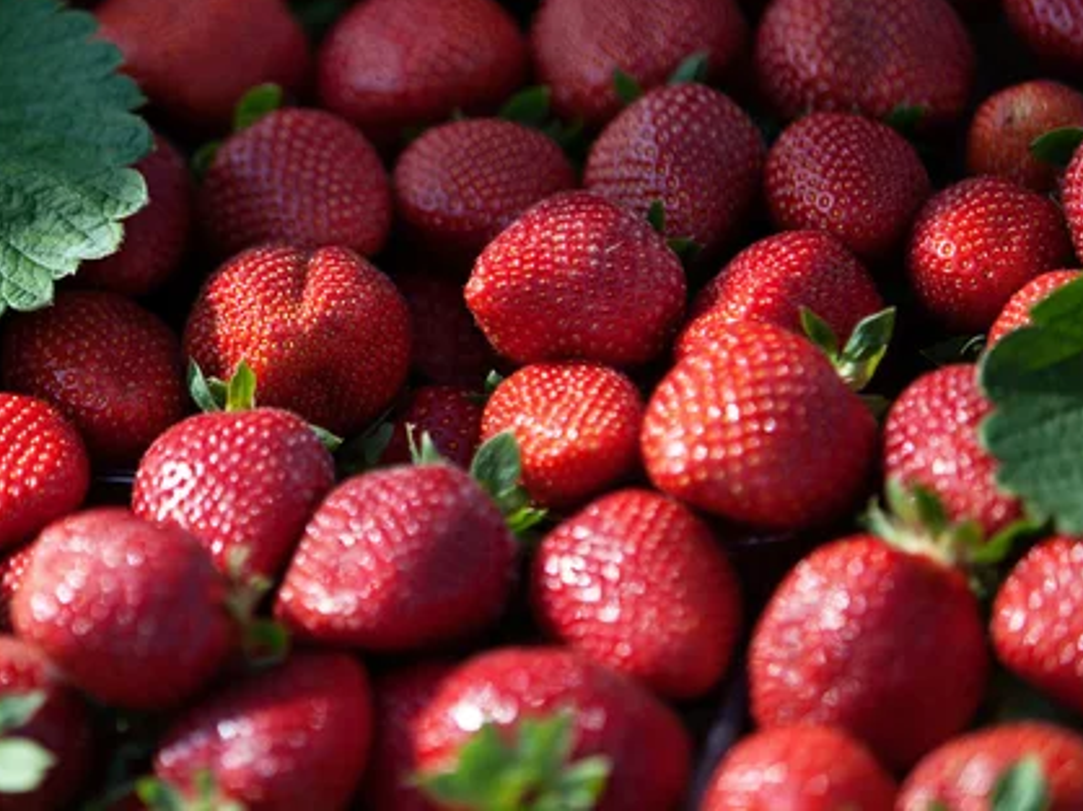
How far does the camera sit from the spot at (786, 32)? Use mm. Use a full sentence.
The spot at (786, 32) lies at roughly 549 mm from the camera.
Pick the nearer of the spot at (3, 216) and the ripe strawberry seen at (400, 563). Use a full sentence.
In the depth comparison of the spot at (3, 216) and the ripe strawberry seen at (400, 563), the closer one is the ripe strawberry seen at (400, 563).
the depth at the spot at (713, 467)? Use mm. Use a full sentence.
The range from the camera to the spot at (713, 467) is 438 mm.
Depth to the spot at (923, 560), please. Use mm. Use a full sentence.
From the lens, the spot at (923, 560) is about 426 mm away.
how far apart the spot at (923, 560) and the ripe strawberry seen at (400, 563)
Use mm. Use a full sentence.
As the crow flies, the spot at (923, 560) to the ripe strawberry seen at (400, 563) is 77 mm.
